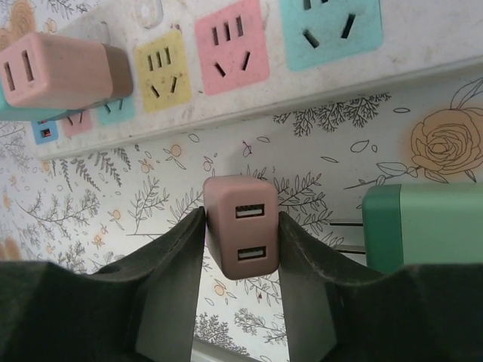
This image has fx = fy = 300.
Operator: To drag a selection box from the center of the power strip to the center of the pink plug in top-origin pixel coordinates, would the y displacement be positive or negative?
Robot: Positive
Operator: Would denying that the pink plug is to the right of the power strip be a mistake?
Robot: No
Operator: If the power strip is dragged toward the pink plug, which side of the power strip leads, left or right?
Robot: Left
